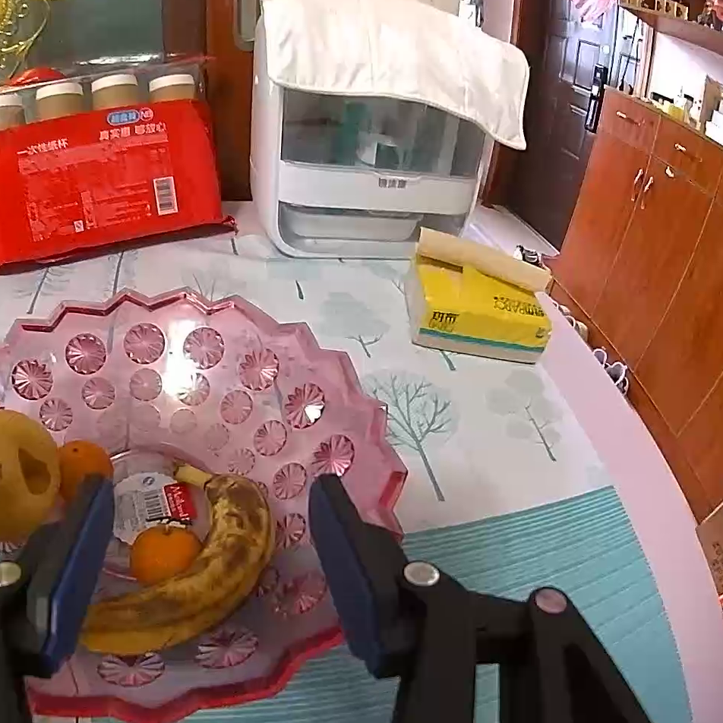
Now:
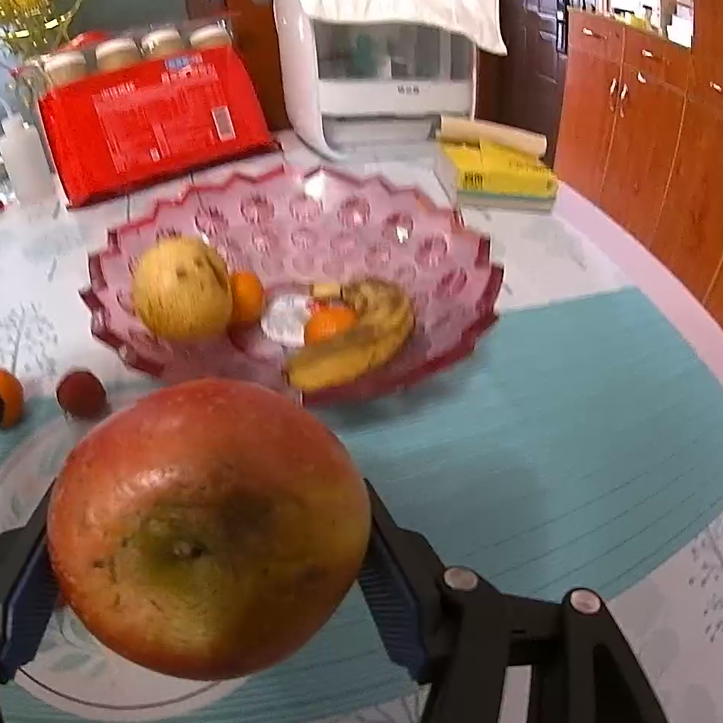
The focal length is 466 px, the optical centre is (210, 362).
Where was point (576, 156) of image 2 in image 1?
[585, 243]
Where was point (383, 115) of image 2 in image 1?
[355, 210]
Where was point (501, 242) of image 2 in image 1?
[456, 411]
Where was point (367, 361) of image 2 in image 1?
[161, 642]
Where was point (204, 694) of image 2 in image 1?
out of view
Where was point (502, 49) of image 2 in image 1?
[521, 143]
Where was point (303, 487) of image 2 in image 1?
out of view
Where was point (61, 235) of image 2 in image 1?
out of view
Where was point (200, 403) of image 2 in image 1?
moved
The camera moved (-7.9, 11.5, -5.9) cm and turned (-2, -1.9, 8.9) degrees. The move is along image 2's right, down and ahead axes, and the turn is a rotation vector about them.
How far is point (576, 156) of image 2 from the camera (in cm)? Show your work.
In image 1: (585, 243)
Lens distortion: too large to triangulate
Depth ≈ 145.6 cm
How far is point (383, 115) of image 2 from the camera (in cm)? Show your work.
In image 1: (355, 210)
Lens distortion: too large to triangulate
Depth ≈ 50.4 cm
